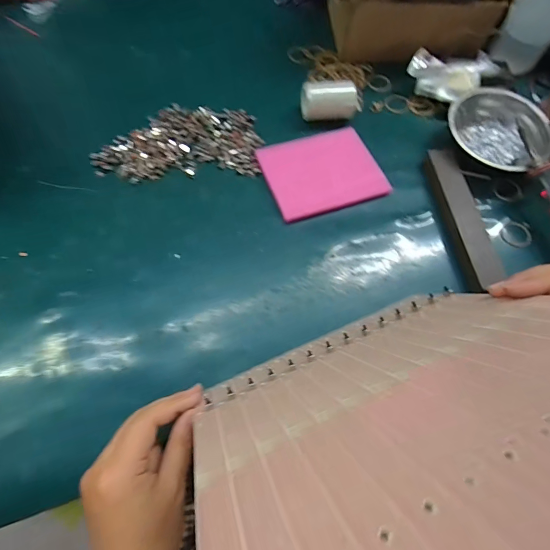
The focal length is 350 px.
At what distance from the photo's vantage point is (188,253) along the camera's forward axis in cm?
38.4

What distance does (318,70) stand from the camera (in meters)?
0.527

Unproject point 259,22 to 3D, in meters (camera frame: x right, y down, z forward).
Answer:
(-0.025, -0.409, 0.569)

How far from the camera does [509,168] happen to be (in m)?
0.423

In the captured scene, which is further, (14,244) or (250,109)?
(250,109)

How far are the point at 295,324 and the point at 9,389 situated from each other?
0.269m

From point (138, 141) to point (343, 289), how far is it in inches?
12.15

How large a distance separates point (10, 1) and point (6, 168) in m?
0.334

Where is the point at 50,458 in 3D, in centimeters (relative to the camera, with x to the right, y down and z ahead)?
(-18.7, 15.4, 29.3)

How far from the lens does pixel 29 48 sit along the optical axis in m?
0.515

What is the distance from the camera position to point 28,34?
0.526m

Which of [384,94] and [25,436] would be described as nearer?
[25,436]

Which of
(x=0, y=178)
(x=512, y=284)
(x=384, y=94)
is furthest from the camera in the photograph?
(x=384, y=94)

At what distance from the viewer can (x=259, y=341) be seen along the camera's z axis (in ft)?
1.144

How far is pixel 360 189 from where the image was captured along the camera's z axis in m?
0.423

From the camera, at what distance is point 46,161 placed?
16.91 inches

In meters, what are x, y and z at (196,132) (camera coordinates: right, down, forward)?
(-0.101, -0.184, 0.454)

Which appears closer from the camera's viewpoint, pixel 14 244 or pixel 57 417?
pixel 57 417

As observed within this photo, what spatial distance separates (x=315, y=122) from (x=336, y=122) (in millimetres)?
29

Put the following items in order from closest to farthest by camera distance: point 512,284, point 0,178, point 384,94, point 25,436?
point 512,284 < point 25,436 < point 0,178 < point 384,94

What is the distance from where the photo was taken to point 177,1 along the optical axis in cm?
58.4

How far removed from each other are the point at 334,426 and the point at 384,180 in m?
0.334

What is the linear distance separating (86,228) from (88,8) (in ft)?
1.398
